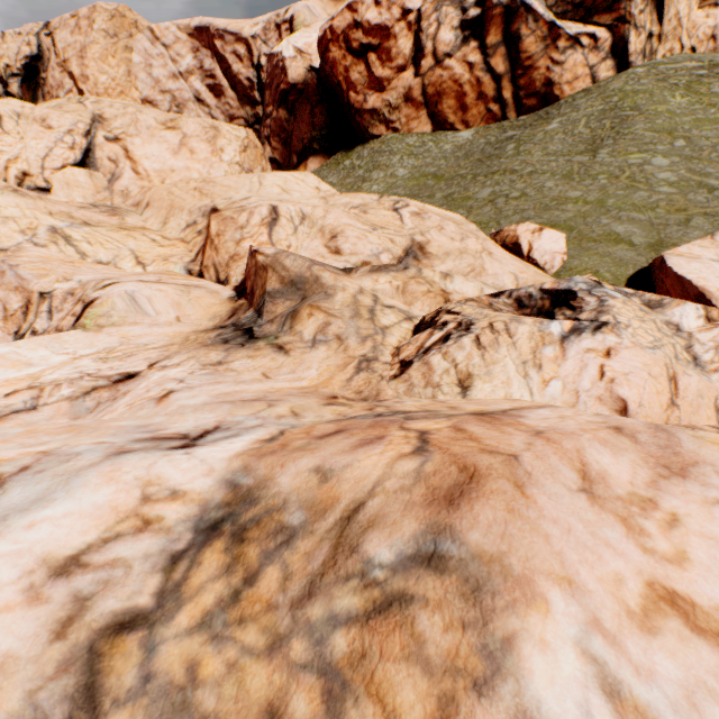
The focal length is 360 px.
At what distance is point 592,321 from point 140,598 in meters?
7.07

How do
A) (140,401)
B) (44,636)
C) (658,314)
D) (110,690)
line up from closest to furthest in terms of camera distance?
(110,690)
(44,636)
(140,401)
(658,314)

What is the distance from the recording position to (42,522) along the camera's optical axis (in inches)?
110

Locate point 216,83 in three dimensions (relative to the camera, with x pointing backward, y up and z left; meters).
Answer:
(-51.25, 39.32, 20.42)

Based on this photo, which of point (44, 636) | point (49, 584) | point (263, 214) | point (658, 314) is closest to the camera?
point (44, 636)

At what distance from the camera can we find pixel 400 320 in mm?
9984

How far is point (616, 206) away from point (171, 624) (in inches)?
841

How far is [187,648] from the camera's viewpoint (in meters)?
2.14

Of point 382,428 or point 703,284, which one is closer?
point 382,428

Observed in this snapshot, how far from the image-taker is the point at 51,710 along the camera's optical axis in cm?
207

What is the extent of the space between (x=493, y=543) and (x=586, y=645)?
21.0 inches

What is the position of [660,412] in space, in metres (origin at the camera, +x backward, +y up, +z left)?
(-5.69, -0.84, -4.76)

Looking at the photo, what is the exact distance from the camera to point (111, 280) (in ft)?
39.9

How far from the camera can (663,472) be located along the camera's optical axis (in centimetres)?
273

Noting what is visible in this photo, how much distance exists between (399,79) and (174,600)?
40.7 meters

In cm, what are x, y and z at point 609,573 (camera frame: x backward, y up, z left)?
(-193, -115, -134)

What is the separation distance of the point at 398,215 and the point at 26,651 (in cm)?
1690

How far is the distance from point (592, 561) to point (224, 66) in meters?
66.1

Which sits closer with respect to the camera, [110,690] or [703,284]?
[110,690]

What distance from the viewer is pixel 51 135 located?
25109 mm

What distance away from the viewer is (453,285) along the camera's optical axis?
1126 centimetres

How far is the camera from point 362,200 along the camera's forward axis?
17.9 meters

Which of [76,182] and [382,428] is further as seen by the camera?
[76,182]
